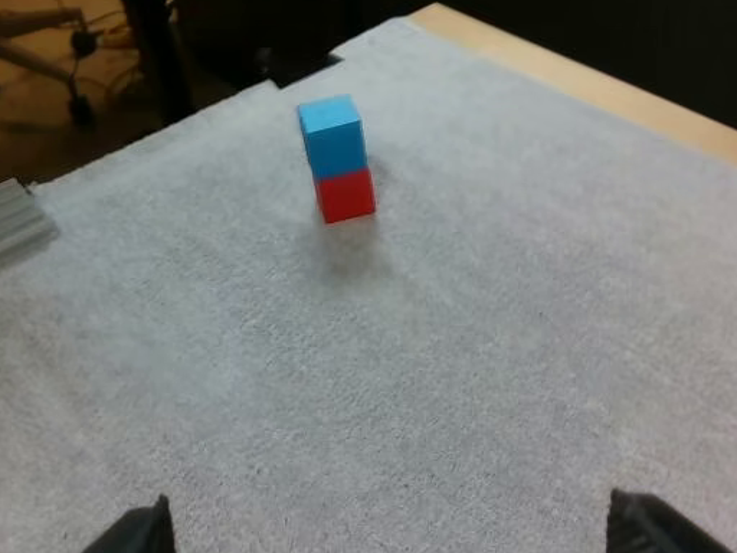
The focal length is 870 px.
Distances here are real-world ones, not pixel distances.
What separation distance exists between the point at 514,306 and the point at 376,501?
0.556ft

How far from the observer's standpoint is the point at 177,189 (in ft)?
2.292

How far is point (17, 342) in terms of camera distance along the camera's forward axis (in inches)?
22.99

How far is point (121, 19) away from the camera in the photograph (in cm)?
252.2

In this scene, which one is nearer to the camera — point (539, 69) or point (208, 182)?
point (208, 182)

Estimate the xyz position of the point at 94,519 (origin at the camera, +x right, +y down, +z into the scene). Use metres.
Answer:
(-0.151, 0.133, 0.475)

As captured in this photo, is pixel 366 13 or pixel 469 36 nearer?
pixel 469 36

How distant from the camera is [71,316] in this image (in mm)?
599

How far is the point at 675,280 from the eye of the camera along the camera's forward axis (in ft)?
1.882

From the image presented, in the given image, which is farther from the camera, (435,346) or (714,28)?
(714,28)

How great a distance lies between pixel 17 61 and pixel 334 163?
1.859 metres

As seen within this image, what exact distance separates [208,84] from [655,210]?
165.0cm

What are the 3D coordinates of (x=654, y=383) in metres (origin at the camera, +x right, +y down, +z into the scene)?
(0.165, 0.062, 0.514)

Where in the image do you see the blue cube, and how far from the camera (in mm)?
[333, 131], 599 mm

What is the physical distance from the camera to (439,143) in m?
0.712

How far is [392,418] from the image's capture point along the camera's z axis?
1.679 ft

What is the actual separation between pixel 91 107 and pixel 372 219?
1749 millimetres

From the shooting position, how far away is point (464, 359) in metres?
0.541
